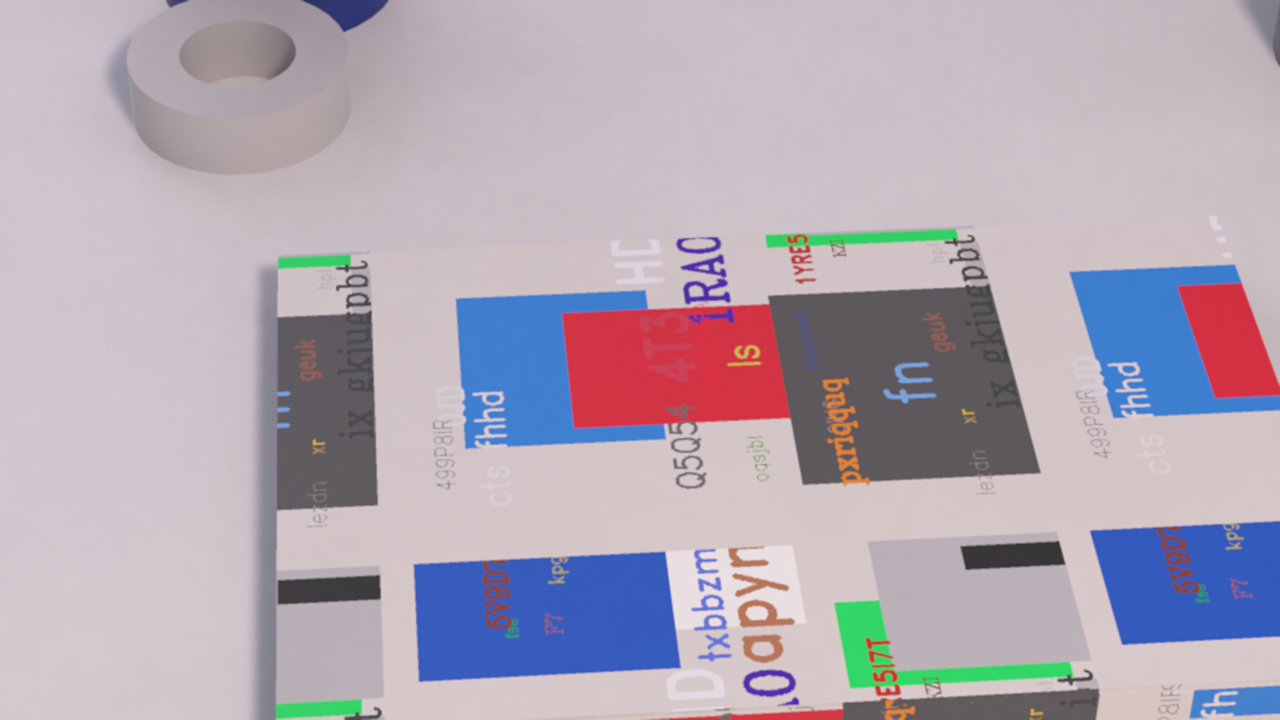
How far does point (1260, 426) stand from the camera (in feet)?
2.477

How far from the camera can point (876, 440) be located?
0.749 meters

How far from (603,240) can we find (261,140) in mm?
97

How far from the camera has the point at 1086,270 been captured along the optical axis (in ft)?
2.625

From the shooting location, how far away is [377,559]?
28.19 inches

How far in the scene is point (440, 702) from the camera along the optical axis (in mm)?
682

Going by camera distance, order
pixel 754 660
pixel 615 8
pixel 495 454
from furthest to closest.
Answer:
pixel 615 8, pixel 495 454, pixel 754 660

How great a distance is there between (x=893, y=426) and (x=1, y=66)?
29.4 cm

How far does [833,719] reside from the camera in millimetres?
686

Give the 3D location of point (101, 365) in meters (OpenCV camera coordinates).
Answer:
(-0.135, 0.001, 0.791)

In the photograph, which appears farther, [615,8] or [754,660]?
[615,8]

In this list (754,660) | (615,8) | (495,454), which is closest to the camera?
(754,660)

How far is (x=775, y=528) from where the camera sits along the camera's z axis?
2.380ft

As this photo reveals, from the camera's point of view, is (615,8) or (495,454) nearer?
(495,454)

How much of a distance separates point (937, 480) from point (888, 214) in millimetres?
124

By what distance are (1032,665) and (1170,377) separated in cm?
10.7

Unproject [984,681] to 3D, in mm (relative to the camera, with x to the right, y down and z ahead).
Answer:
(75, 70, 689)

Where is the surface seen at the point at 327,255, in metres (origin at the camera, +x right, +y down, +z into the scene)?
(-0.080, -0.027, 0.801)

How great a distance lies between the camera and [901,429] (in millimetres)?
752

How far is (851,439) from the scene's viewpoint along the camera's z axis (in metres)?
0.749

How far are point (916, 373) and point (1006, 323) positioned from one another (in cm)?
3.1

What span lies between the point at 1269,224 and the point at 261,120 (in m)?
0.271
